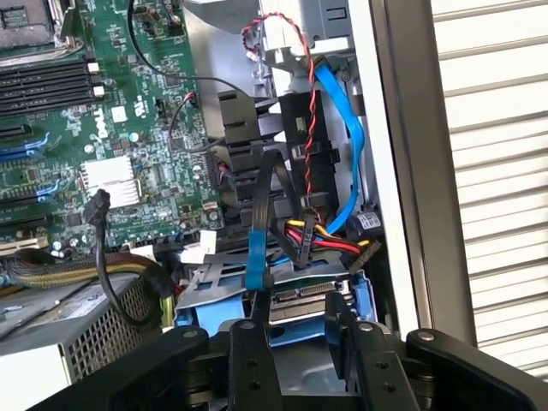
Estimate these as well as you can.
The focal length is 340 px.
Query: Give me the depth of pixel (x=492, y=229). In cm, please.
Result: 37.5
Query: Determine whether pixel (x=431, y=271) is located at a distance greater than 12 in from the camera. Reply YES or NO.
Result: NO
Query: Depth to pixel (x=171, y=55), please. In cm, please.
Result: 30.7
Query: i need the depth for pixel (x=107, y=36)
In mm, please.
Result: 301
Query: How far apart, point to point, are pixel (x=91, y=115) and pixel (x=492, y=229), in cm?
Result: 43.3
